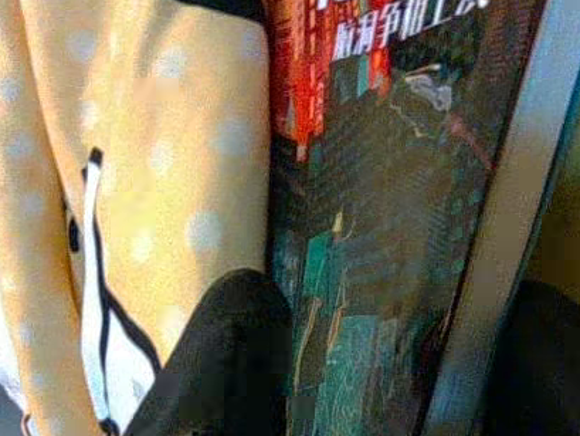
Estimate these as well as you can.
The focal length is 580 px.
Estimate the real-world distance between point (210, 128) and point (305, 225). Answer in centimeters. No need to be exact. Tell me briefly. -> Looks like 4 centimeters.
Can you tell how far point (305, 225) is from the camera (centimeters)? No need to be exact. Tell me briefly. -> 13 centimeters from the camera.
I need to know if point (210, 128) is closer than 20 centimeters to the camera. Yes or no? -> Yes
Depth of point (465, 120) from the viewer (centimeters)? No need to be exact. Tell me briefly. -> Roughly 7 centimeters.
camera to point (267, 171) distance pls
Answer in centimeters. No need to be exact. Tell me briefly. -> Close to 15 centimeters.
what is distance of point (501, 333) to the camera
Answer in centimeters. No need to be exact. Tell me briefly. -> About 7 centimeters.
